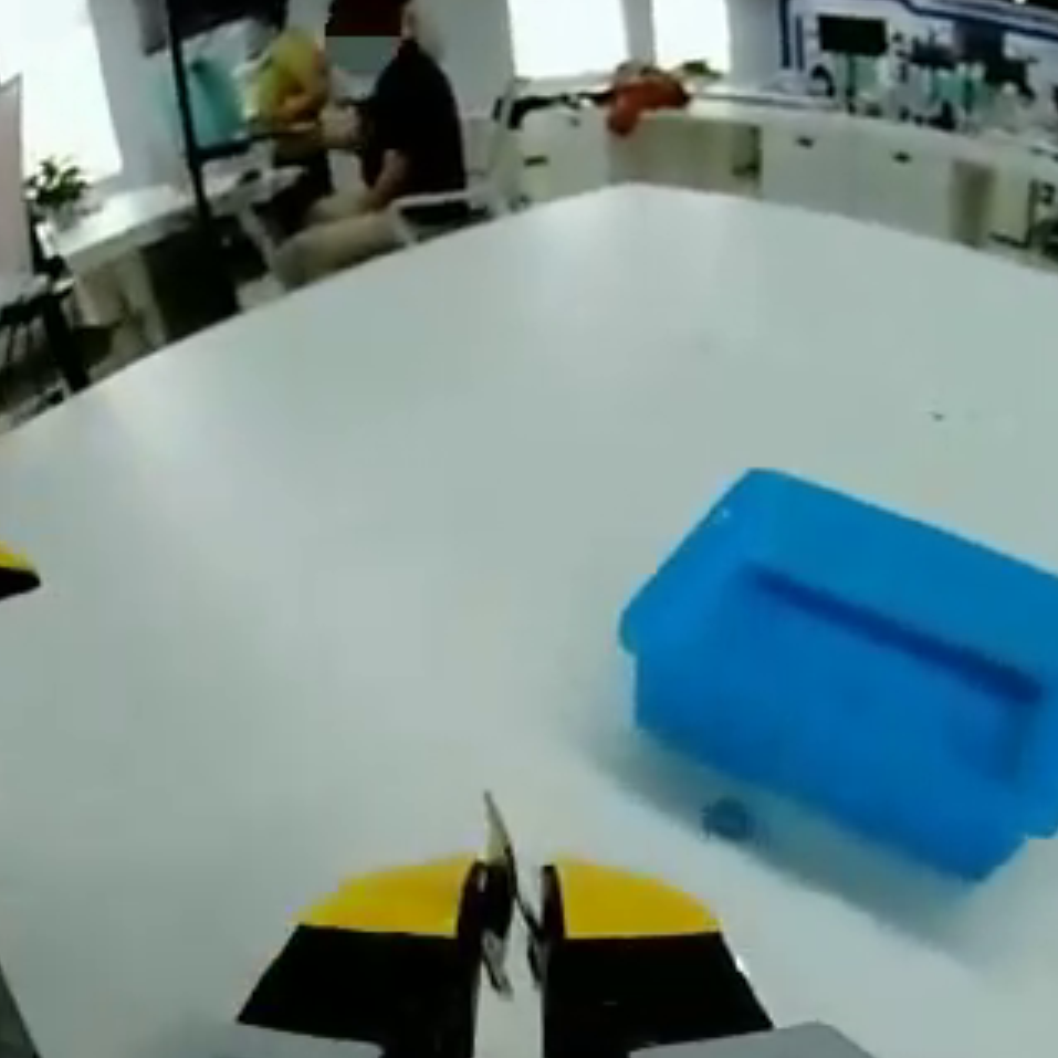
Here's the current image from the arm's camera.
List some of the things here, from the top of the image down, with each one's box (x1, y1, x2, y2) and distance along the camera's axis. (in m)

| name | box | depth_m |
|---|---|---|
| computer monitor | [819, 13, 889, 56] | 3.597 |
| green potted plant | [23, 156, 90, 226] | 2.216 |
| small blue round object | [703, 799, 756, 842] | 0.223 |

